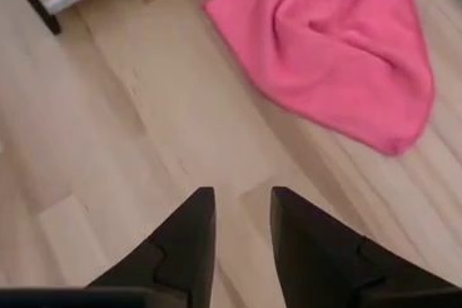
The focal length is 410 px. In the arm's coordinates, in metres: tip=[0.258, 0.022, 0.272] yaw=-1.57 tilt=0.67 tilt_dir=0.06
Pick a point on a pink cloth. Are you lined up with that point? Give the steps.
Pink cloth: at (317, 19)
Going straight down, the gripper lands at: (236, 248)
Gap right in the image ≈ 0.089 m
Gap up in the image ≈ 0.234 m
Image right, in the arm's axes = (cos(yaw), sin(yaw)) = (cos(-1.57), sin(-1.57)) = (0.001, -1.000)
Image up, in the arm's axes = (-sin(yaw), cos(yaw)) = (1.000, 0.001)
Move = gap right × image right + gap up × image up = 0.089 × (0.001, -1.000) + 0.234 × (1.000, 0.001) = (0.234, -0.089) m
Goal = tip + move = (0.258, 0.022) + (0.234, -0.089) = (0.492, -0.067) m
Distance to move = √(0.234² + (-0.089)²) = 0.250 m
Lined up (within 0.02 m)? 0.250 ≥ 0.02, so no
